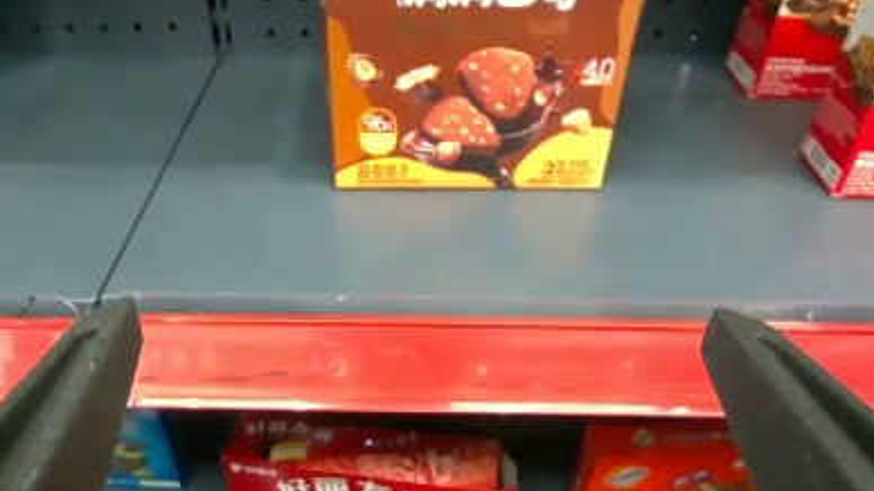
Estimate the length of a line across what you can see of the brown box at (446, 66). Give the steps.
Real size ≈ 13.7 cm
Edge pixels: (327, 66), (627, 66)
Apparent size = 627 - 327 = 300 px
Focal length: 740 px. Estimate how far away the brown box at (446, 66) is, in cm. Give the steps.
Distance = focal length · real size / apparent size = 740 · 13.7 / 300 = 33.8 cm
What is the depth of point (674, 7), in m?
0.518
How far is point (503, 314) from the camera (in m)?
0.311
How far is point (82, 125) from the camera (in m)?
0.452
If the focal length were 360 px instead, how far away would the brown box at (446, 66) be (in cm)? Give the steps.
Distance = focal length · real size / apparent size = 360 · 13.7 / 300 = 16.4 cm
